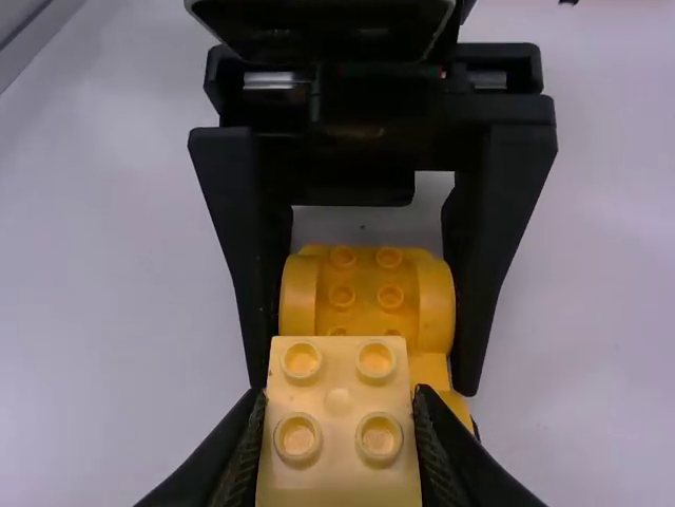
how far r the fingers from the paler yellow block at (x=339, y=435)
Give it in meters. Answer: My estimate: 0.011 m.
